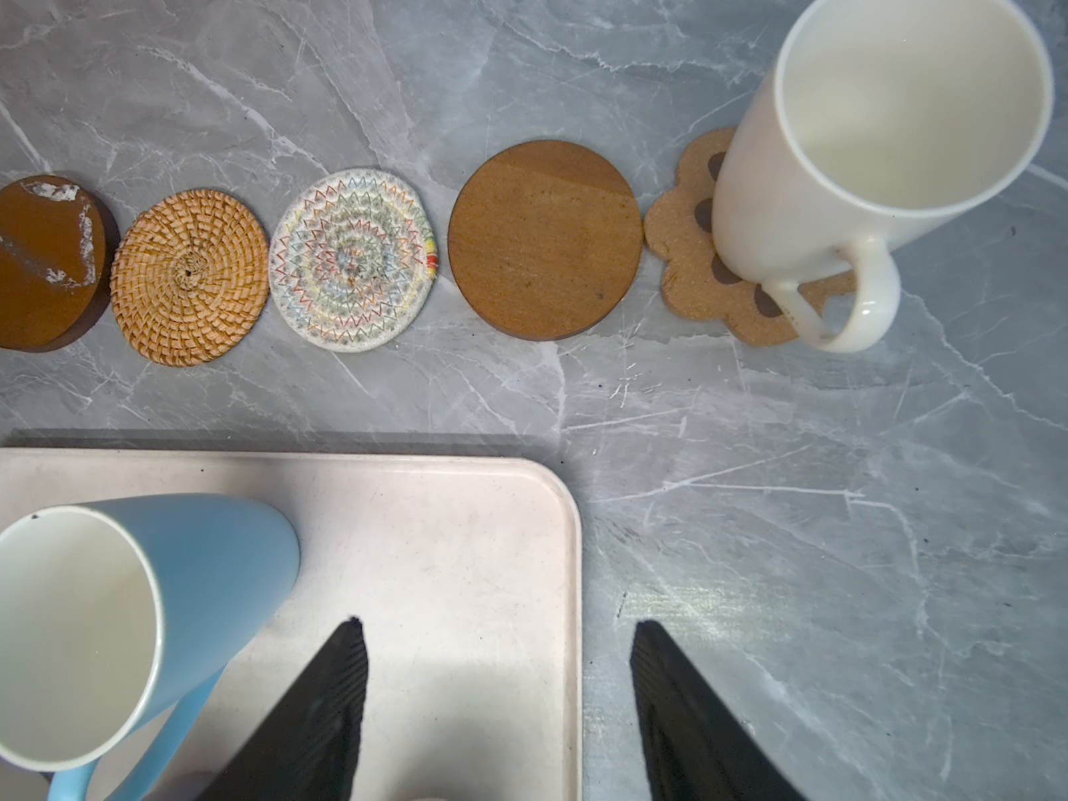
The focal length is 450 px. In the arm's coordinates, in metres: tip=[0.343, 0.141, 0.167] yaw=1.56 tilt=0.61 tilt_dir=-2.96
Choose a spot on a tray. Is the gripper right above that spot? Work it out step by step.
Tray: at (439, 543)
Where the gripper would land: (539, 527)
Error right in the picture ~ -0.055 m
Error up in the picture ~ -0.009 m
Picture right, in the arm's axes = (cos(yaw), sin(yaw)) = (cos(1.56), sin(1.56)) = (0.011, 1.000)
Picture up, in the arm's axes = (-sin(yaw), cos(yaw)) = (-1.000, 0.011)
Move = error right * picture right + error up * picture up = -0.055 * (0.011, 1.000) + (-0.009) * (-1.000, 0.011) = (0.008, -0.055) m
Target = tip + move = (0.343, 0.141) + (0.008, -0.055) = (0.351, 0.086) m
Length of the move = sqrt(0.008**2 + (-0.055)**2) = 0.056 m
Lined up (within 0.02 m)? 0.056 >= 0.02, so no
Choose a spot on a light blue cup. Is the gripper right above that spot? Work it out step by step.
Light blue cup: at (115, 599)
Where the gripper would land: (539, 527)
Error right in the picture ~ -0.192 m
Error up in the picture ~ -0.024 m
Picture right, in the arm's axes = (cos(yaw), sin(yaw)) = (cos(1.56), sin(1.56)) = (0.011, 1.000)
Picture up, in the arm's axes = (-sin(yaw), cos(yaw)) = (-1.000, 0.011)
Move = error right * picture right + error up * picture up = -0.192 * (0.011, 1.000) + (-0.024) * (-1.000, 0.011) = (0.022, -0.192) m
Target = tip + move = (0.343, 0.141) + (0.022, -0.192) = (0.365, -0.051) m
Length of the move = sqrt(0.022**2 + (-0.192)**2) = 0.193 m
Lined up (within 0.02 m)? 0.193 >= 0.02, so no
